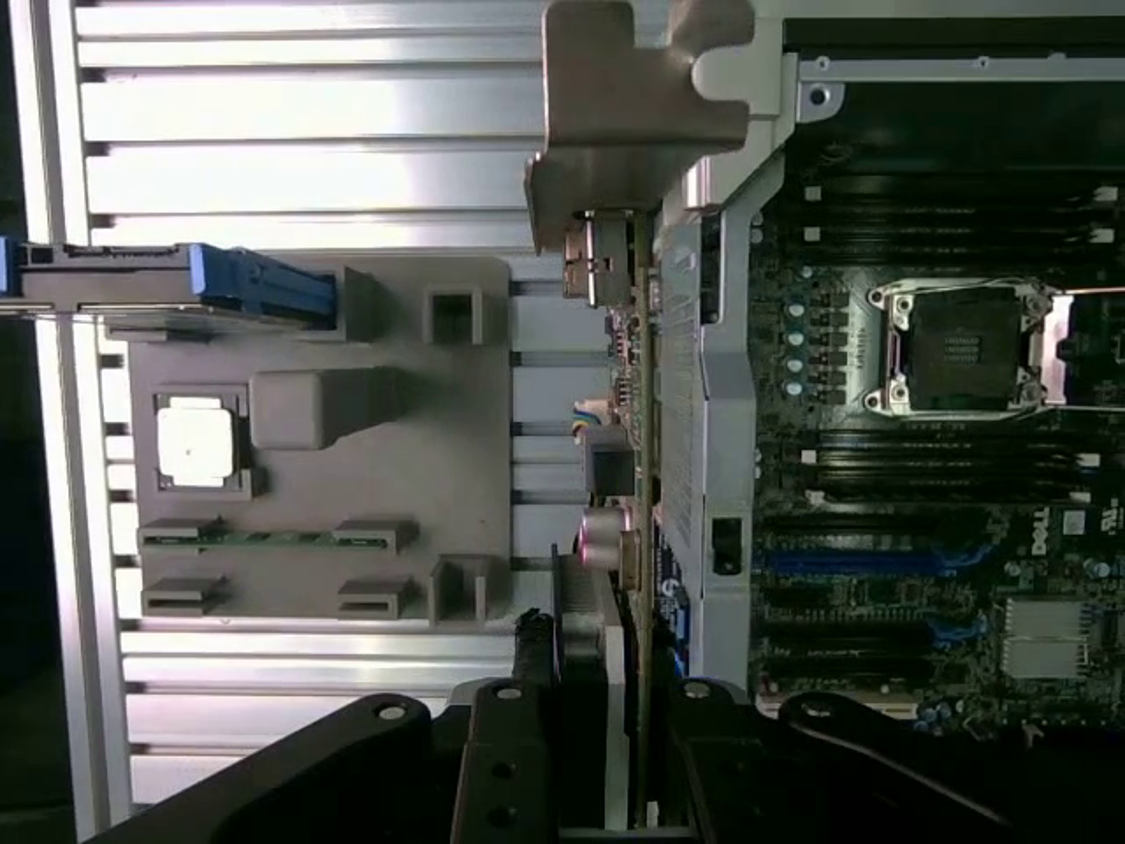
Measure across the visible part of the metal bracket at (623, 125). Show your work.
Actual span ≈ 2.7 cm
Edges: (545, 125), (747, 125)
Apparent span = 747 - 545 = 202 px
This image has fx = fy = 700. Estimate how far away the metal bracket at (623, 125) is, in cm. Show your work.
Distance = focal length × actual span / apparent span = 700 × 2.7 / 202 = 9.4 cm
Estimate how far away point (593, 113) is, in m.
0.091
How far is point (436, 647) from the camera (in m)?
0.411
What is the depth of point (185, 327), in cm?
34.4
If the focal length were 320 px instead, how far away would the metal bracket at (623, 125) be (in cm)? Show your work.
Distance = focal length × actual span / apparent span = 320 × 2.7 / 202 = 4.3 cm
